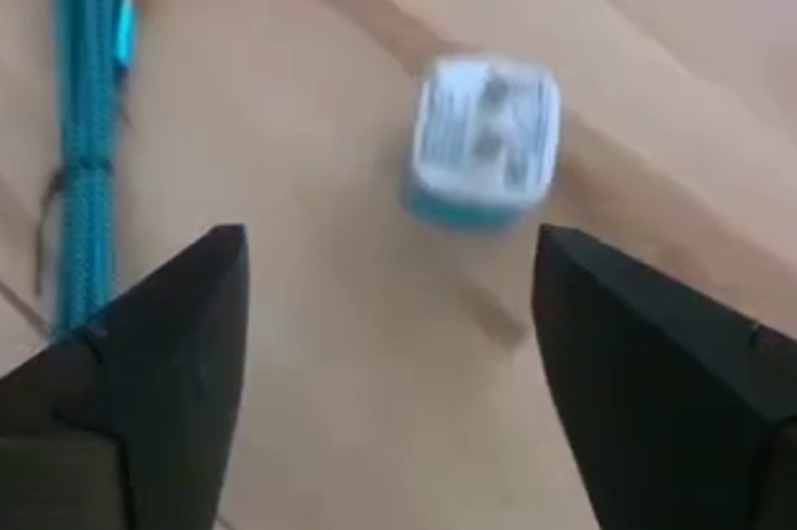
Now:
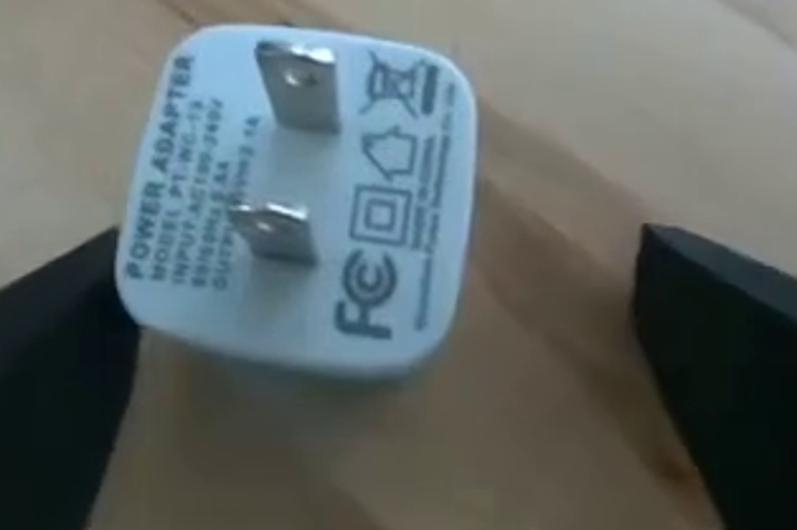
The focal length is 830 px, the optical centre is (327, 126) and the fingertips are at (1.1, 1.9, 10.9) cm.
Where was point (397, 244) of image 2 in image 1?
[528, 152]
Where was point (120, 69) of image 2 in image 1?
[353, 70]
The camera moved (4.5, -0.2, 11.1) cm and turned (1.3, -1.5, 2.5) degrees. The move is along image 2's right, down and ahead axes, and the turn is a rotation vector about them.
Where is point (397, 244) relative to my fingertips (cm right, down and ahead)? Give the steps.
In image 1: (528, 152)
Lens distortion: small
Without the rotation = (528, 152) rotated by (-1.3, 1.5, -2.5) degrees = (553, 162)
Shift in x = 553 - 397 = 156 px
Pixels from centre = 553 - 327 = 226 px
Depth = (focal length * move right - pixels from centre * move ahead) / shift = (830 * 4.5 - 226 * 11.1) / 156 = (3735 - 2508.6) / 156 = 1226.4 / 156 = 7.9 cm
Right of the camera = (x - centre x) * depth / focal length = (397 - 327) * 7.9 / 830 = 0.7 cm
Down from the camera = (y - centre y) * depth / focal length = (244 - 126) * 7.9 / 830 = 1.1 cm
From the fingertips = (right, down, depth) - fingertips = (0.7, 1.1, 7.9) - (1.1, 1.9, 10.9) = (-0.4, -0.8, -3.0) cm
Would closing now pinch that exact spot? maybe
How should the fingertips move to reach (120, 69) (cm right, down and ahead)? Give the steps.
In image 1: (353, 70)
Lens distortion: small
Without the rotation = (353, 70) rotated by (-1.3, 1.5, -2.5) degrees = (373, 87)
Shift in x = 373 - 120 = 253 px
Pixels from centre = 373 - 327 = 46 px
Depth = (focal length * move right - pixels from centre * move ahead) / shift = (830 * 4.5 - 46 * 11.1) / 253 = (3735 - 510.6) / 253 = 3224.4 / 253 = 12.7 cm
Right of the camera = (x - centre x) * depth / focal length = (120 - 327) * 12.7 / 830 = -3.2 cm
Down from the camera = (y - centre y) * depth / focal length = (69 - 126) * 12.7 / 830 = -0.9 cm
From the fingertips = (right, down, depth) - fingertips = (-3.2, -0.9, 12.7) - (1.1, 1.9, 10.9) = (-4.3, -2.8, 1.8) cm
Would closing now pinch that exact spot? no
